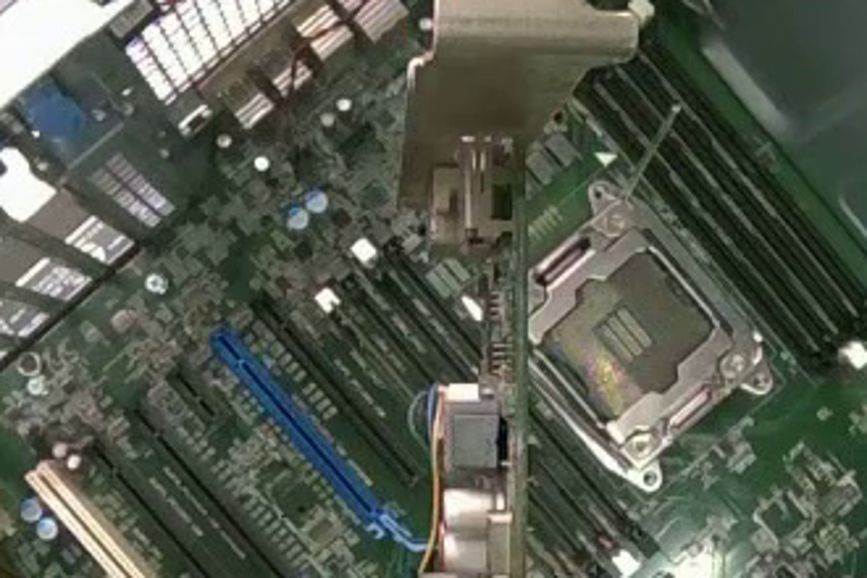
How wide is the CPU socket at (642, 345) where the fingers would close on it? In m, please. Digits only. 0.077
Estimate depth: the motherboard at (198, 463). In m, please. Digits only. 0.387
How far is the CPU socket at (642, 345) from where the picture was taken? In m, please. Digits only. 0.389
